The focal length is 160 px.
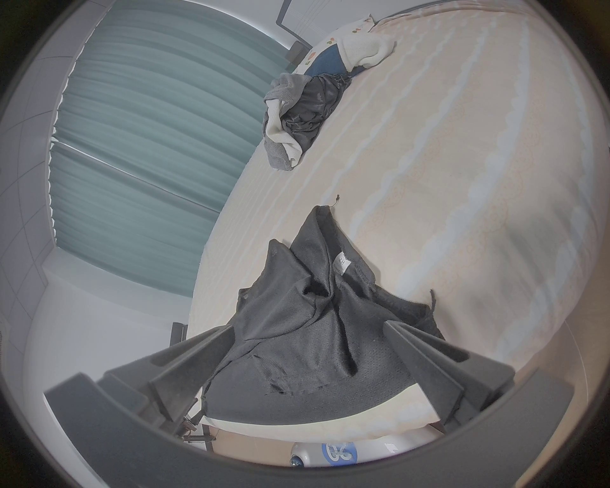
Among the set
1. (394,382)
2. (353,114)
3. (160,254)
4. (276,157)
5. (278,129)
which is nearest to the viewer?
(394,382)

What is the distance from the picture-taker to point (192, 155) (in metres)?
1.21

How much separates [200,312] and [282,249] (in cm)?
72.3

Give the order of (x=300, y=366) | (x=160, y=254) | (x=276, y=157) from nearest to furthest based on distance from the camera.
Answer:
(x=300, y=366)
(x=276, y=157)
(x=160, y=254)

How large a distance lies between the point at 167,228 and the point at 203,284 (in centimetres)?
125.4

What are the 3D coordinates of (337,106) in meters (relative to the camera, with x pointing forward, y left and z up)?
(0.298, -0.073, 0.308)

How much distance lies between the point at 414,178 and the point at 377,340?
13.5 centimetres

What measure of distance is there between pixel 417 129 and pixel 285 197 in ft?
0.82

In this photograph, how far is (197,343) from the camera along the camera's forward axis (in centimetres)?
6.1

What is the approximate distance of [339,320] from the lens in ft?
0.42

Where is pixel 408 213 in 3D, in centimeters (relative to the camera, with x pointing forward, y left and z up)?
(11.9, -8.4, 2.5)

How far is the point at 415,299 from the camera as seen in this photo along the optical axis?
96mm

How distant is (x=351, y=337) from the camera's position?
112 millimetres

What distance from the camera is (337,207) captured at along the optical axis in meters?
0.19

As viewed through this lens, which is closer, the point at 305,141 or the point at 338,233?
the point at 338,233

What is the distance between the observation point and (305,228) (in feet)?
0.62

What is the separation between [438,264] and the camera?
90mm

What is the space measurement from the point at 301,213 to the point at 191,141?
1.59 meters

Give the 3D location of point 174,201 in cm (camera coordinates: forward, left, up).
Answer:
(138.9, 133.4, 44.1)

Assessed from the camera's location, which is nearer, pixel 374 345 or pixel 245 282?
pixel 374 345

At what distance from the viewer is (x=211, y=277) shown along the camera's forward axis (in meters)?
0.67

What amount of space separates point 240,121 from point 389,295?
1.68 meters

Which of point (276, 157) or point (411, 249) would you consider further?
point (276, 157)
